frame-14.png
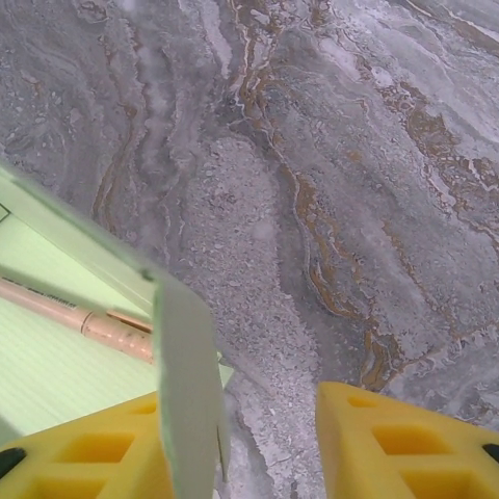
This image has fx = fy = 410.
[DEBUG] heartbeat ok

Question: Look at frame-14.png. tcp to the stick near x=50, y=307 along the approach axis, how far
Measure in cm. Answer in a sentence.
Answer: I'd say 10.5 cm.

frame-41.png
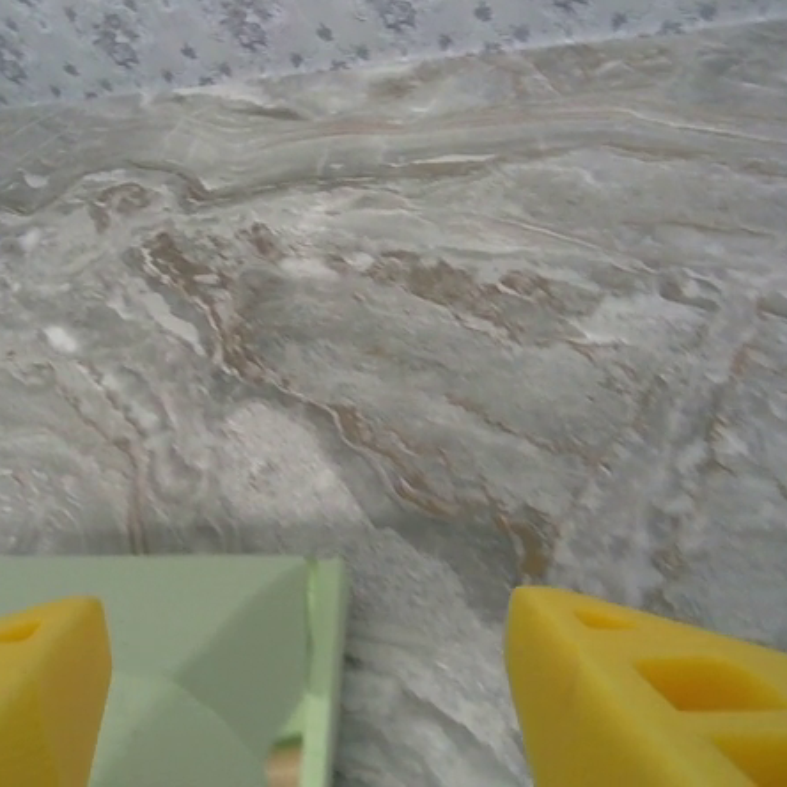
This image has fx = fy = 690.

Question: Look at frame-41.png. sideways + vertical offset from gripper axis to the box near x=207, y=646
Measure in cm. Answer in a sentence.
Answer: Move 2.3 cm to the left and 6.1 cm down to align with the box near x=207, y=646.

